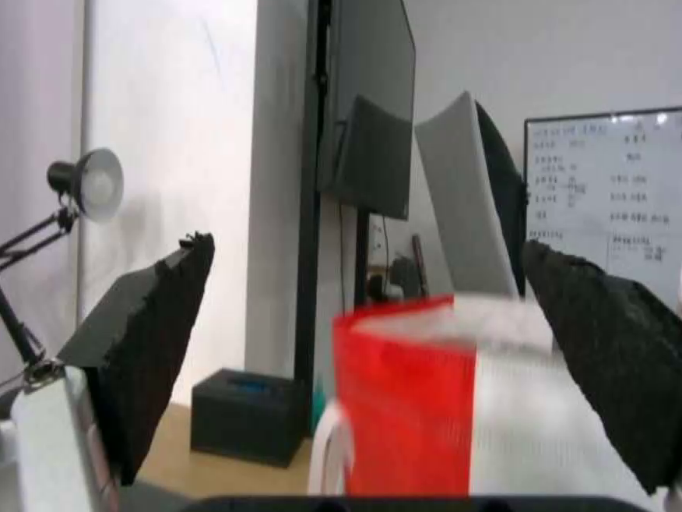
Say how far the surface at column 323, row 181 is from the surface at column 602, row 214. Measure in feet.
7.5

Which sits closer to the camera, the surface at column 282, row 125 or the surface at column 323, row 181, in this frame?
surface at column 323, row 181

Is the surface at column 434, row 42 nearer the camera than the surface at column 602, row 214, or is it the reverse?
surface at column 602, row 214

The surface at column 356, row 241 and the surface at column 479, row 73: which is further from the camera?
surface at column 479, row 73

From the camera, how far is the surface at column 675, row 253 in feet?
7.3

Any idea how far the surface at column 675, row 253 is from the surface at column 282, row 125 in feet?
8.1

